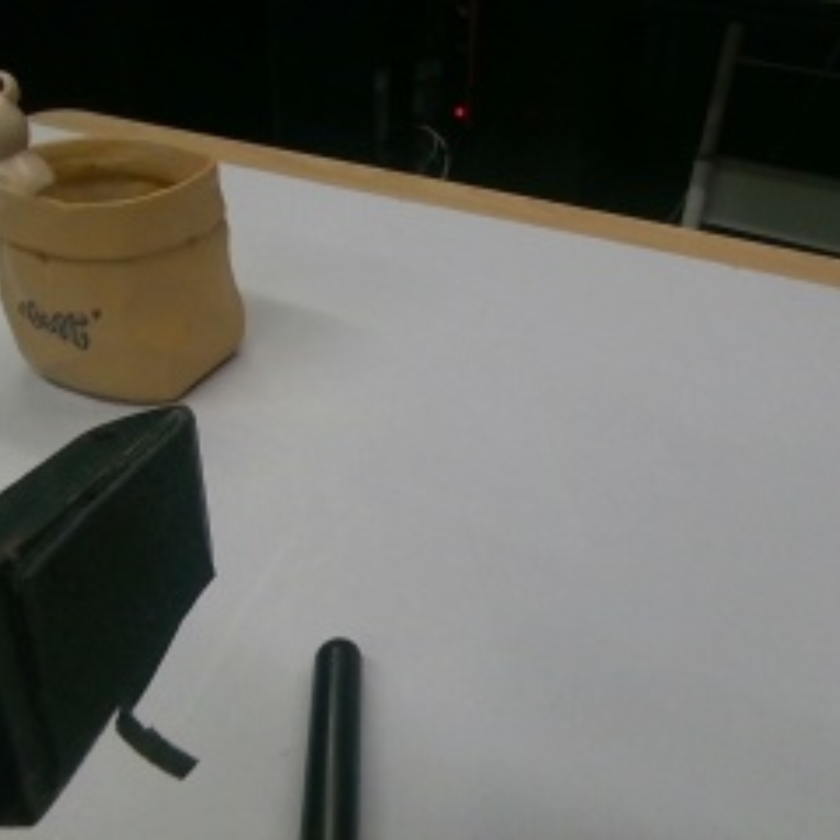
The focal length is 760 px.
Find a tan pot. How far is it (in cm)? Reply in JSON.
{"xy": [124, 306], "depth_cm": 25.4}
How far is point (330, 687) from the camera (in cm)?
17.4
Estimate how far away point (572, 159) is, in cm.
169.2
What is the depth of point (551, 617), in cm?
20.8
